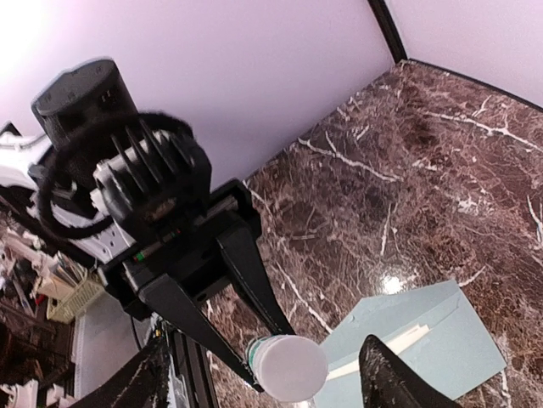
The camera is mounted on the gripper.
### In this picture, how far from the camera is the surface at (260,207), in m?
approx. 0.584 meters

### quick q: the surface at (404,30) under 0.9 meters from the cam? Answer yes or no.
yes

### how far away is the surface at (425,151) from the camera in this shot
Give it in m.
approx. 0.428 meters

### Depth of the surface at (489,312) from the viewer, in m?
approx. 0.244 meters

